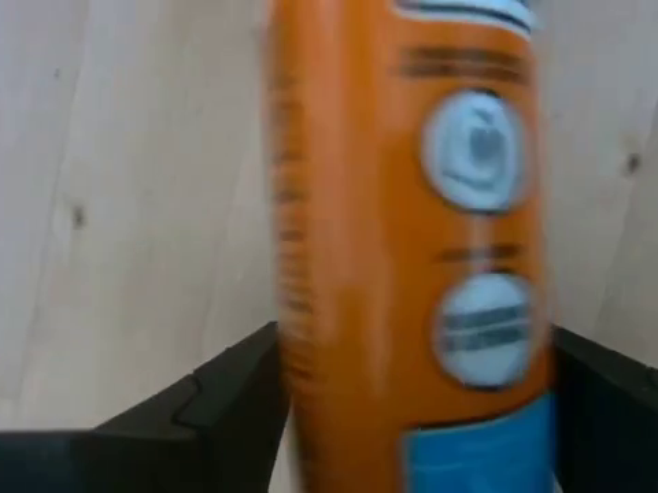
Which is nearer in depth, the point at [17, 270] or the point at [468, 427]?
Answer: the point at [468, 427]
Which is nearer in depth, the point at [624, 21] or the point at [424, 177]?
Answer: the point at [424, 177]
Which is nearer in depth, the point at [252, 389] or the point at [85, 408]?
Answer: the point at [252, 389]
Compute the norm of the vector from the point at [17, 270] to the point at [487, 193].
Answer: 109 mm
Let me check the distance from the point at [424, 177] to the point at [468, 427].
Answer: 40 mm
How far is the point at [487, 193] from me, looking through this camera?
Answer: 68 mm
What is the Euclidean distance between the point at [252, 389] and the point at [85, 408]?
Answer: 61 mm
